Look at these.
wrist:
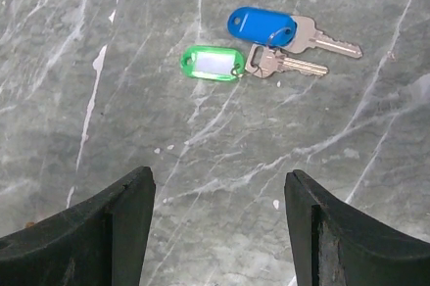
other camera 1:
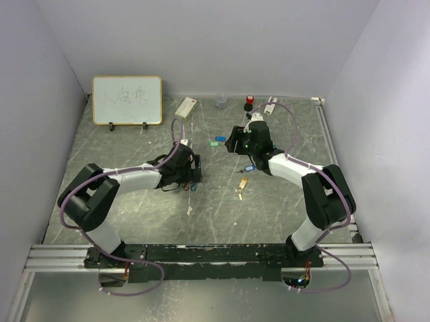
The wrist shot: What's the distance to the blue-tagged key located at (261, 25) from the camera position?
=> 250 mm
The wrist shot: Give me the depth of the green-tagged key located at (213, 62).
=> 262 mm
